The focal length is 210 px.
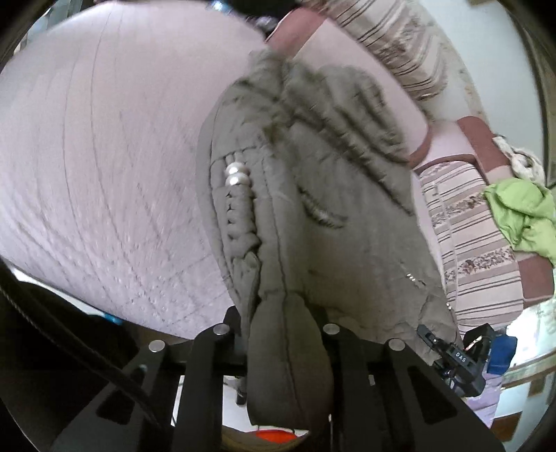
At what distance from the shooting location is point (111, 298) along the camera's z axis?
0.13 m

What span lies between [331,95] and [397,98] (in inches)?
23.71

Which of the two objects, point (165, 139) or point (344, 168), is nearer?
point (165, 139)

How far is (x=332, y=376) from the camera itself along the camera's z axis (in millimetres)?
61

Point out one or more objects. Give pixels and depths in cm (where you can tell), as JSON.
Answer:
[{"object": "pale pink bed sheet", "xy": [104, 156], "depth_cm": 14.4}, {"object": "green garment", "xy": [521, 216]}, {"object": "grey-olive padded jacket", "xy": [313, 195]}]

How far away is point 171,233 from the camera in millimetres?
176

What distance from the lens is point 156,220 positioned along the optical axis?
170 mm

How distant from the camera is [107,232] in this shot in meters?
0.14

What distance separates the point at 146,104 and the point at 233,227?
8.25 inches

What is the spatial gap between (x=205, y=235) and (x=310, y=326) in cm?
14.7

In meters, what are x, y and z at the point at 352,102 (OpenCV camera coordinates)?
(0.127, -0.219, 0.294)

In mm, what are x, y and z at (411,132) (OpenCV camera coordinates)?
(584, -434, 708)

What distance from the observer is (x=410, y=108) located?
64.8cm

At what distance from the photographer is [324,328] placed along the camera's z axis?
83 millimetres

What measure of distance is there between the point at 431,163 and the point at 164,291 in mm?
1140

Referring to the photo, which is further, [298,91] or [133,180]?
[298,91]

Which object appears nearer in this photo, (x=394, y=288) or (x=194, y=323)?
(x=194, y=323)

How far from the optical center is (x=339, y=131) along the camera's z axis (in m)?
0.30
